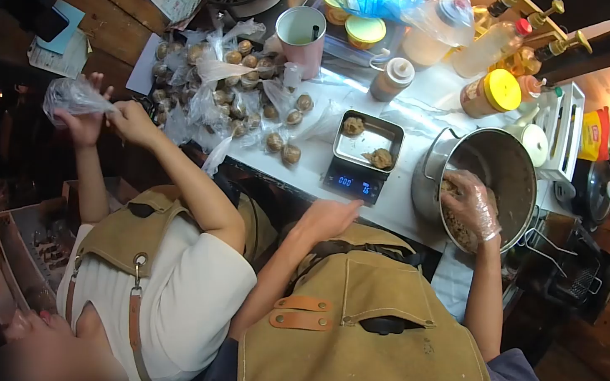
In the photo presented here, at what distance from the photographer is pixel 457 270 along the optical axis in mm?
593

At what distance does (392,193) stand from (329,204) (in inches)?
7.04

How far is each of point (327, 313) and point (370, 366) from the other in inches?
3.41

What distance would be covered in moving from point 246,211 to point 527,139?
0.70m

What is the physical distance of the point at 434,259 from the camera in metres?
0.58

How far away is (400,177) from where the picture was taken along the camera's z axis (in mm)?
582

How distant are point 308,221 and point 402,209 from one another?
0.25m

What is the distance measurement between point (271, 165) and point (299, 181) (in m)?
0.08

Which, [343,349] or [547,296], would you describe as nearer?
[343,349]

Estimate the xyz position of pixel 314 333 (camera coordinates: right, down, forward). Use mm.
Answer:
(6, 151, 241)

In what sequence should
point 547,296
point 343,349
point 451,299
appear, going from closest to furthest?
point 343,349 → point 547,296 → point 451,299

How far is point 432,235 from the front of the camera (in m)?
0.59

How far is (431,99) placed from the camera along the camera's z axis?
0.56m

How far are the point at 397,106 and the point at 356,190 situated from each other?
23.2 centimetres

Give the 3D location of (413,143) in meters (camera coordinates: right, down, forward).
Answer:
(0.259, -0.115, 0.574)

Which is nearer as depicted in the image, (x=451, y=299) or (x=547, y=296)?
(x=547, y=296)

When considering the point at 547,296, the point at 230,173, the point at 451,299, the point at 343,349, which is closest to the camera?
the point at 343,349

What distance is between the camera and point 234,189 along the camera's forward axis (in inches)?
23.07

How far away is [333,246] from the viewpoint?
0.45 metres

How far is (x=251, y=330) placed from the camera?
0.25m

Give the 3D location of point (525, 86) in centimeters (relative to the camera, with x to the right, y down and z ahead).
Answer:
(49.2, -25.1, 38.7)

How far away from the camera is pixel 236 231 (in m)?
0.41
